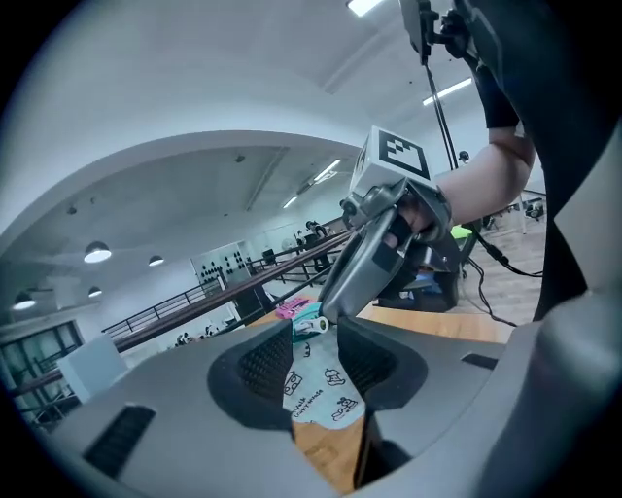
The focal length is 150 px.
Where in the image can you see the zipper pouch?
[318,391]

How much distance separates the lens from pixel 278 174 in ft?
14.63

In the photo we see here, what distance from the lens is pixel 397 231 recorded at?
11.2 cm

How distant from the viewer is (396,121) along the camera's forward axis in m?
2.81

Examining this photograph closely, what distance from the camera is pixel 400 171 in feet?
0.34

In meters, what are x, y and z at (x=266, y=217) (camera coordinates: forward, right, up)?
(6.485, -2.079, 1.395)

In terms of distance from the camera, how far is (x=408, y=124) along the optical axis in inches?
114.60

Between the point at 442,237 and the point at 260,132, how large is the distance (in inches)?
59.59

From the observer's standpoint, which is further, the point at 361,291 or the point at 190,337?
the point at 190,337

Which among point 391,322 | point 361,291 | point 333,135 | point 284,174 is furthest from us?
point 284,174

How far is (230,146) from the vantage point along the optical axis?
1065mm

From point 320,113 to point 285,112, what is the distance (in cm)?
64.7

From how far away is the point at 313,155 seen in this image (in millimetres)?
4026

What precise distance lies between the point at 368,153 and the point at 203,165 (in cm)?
392.7

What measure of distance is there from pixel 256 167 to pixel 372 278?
14.881 ft

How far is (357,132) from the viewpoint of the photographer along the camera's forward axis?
6.835ft

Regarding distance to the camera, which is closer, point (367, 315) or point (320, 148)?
point (367, 315)

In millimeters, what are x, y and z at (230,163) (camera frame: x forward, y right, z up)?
(3037, -1985, 2051)
